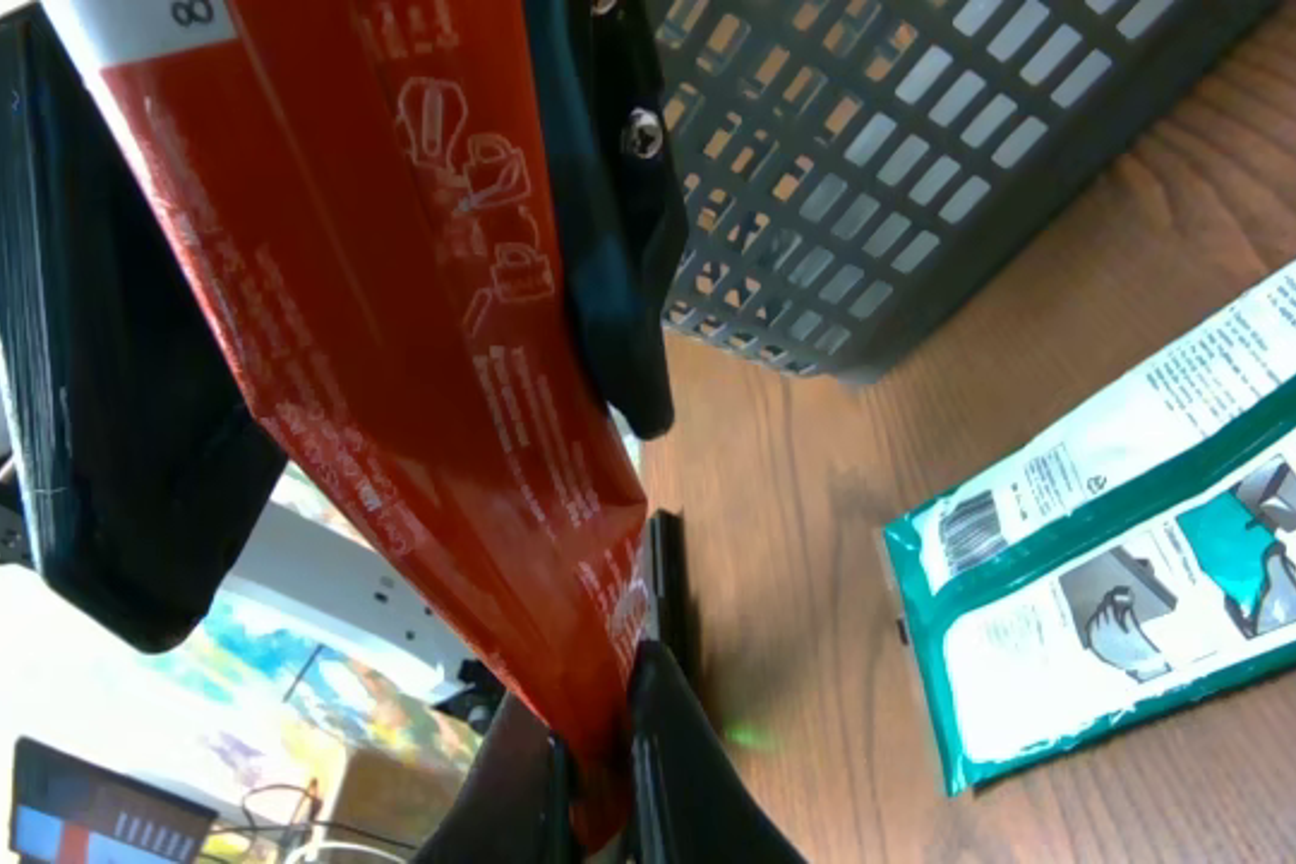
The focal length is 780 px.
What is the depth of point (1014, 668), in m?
0.312
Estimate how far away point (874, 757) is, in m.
0.374
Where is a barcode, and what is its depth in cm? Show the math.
Location: (968, 526)
Endpoints: (943, 542), (1000, 523)
Span in pixels = √((1000 − 943)² + (542 − 523)²) = 60 px
True span ≈ 2.8 cm
Depth = focal length × true span ÷ span in pixels = 780 × 2.8 ÷ 60 = 36.4 cm
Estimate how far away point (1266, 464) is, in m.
0.258
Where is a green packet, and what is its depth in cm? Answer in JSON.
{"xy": [1124, 574], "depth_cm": 28.6}
